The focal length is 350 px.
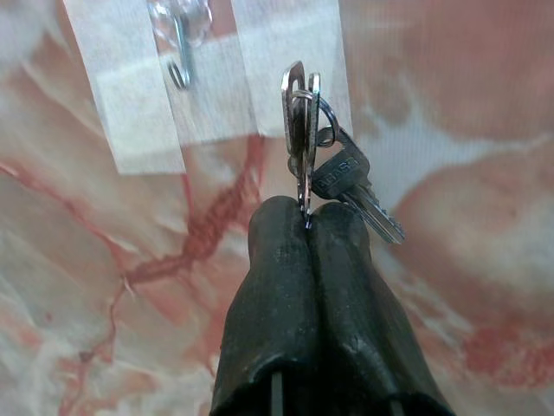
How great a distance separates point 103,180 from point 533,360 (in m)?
0.193

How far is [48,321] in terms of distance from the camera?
0.209 metres

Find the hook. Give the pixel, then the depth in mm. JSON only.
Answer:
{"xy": [181, 39], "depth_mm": 121}

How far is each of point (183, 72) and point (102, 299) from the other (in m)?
0.131

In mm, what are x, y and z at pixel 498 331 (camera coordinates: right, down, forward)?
(86, 50, 136)

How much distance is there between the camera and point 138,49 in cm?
12.6

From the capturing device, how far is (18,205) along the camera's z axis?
0.572ft

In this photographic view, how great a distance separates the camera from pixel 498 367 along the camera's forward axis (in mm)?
144

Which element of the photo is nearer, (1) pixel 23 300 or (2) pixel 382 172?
(2) pixel 382 172

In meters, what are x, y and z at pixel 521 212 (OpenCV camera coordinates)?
(0.081, 0.003, 0.116)

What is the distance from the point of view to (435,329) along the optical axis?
0.143 metres

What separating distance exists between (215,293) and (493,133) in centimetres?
13.0

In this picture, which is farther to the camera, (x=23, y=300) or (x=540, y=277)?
(x=23, y=300)

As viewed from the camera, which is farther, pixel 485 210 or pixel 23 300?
pixel 23 300

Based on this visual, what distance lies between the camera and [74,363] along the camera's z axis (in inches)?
8.68

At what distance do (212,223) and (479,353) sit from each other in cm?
12.3

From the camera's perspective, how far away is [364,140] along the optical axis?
4.64 inches

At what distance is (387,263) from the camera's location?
135mm
